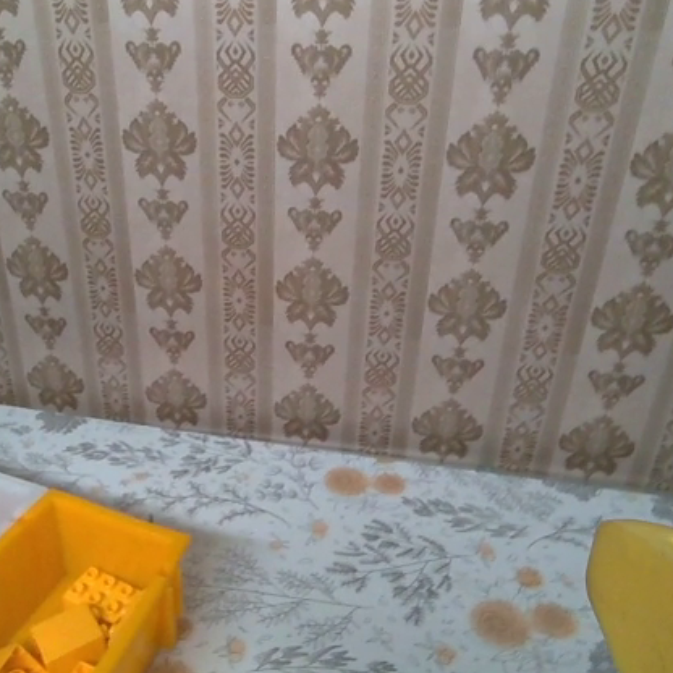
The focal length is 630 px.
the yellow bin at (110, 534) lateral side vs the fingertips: left
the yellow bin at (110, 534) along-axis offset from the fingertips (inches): 10.8
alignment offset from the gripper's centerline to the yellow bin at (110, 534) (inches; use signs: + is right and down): -4.4, 10.3
